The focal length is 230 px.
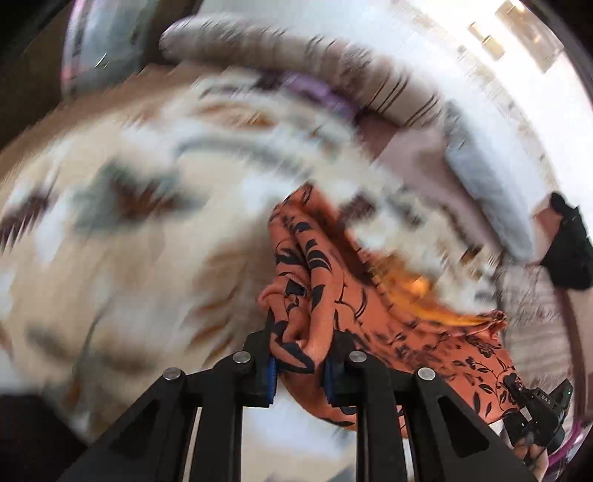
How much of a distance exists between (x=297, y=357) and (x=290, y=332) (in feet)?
0.047

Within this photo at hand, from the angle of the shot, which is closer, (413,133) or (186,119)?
(186,119)

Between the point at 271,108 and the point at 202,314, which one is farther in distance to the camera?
the point at 271,108

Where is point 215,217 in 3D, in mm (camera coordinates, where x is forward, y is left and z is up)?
(235, 87, 40)

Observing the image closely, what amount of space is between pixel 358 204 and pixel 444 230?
365mm

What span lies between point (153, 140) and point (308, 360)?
0.331 meters

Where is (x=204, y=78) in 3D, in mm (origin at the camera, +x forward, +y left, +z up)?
(378, 213, 407)

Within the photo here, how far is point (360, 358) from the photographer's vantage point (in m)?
0.076

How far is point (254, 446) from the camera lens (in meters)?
0.135

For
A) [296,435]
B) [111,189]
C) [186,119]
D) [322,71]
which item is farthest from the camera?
[322,71]

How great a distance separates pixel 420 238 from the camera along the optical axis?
46.2 centimetres

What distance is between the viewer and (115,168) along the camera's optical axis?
194 millimetres

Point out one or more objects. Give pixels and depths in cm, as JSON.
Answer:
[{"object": "leaf-patterned plush blanket", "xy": [122, 260], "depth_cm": 16.0}]

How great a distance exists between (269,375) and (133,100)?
0.475 m

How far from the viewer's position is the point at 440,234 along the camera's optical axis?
0.543 metres

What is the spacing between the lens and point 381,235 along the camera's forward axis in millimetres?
383

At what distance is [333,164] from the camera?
0.425 meters

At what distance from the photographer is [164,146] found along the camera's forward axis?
0.249 meters
